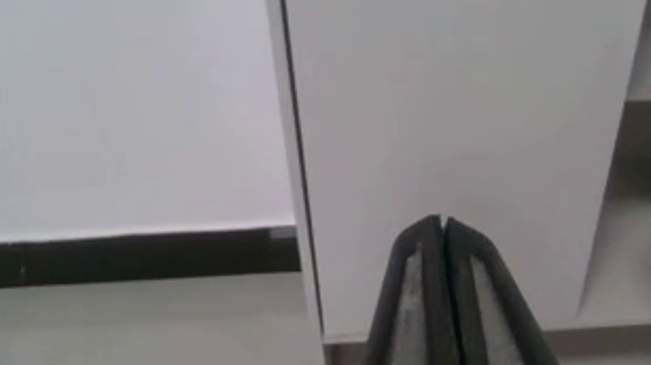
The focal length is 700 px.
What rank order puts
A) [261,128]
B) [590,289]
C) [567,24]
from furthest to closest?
1. [261,128]
2. [590,289]
3. [567,24]

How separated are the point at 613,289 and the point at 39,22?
26.99 inches

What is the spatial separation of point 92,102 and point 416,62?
0.47 m

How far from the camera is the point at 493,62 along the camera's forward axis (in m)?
0.53

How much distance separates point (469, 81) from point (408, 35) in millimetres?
61

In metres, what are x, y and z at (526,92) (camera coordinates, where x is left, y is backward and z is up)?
(-0.156, -0.542, 0.070)

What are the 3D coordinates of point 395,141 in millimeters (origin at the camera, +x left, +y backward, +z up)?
(-56, -562, 32)

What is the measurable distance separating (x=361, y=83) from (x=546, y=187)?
7.46 inches

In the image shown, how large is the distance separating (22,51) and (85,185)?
17.5 centimetres

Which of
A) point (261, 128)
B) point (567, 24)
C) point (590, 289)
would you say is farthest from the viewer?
point (261, 128)

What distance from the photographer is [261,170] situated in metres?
0.90

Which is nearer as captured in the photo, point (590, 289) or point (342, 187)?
point (342, 187)

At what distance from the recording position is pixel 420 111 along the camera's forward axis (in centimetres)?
54.9

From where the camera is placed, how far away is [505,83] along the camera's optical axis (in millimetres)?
537

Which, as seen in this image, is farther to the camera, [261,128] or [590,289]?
[261,128]

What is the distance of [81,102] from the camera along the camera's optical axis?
2.790ft

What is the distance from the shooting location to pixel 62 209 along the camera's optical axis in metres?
0.92

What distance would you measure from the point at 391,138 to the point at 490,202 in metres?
0.11

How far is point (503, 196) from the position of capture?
59.4 centimetres

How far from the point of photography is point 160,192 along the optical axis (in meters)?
0.91

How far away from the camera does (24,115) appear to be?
0.86m

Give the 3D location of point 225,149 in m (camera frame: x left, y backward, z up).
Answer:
(0.123, -0.881, 0.038)

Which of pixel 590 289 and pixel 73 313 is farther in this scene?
pixel 73 313
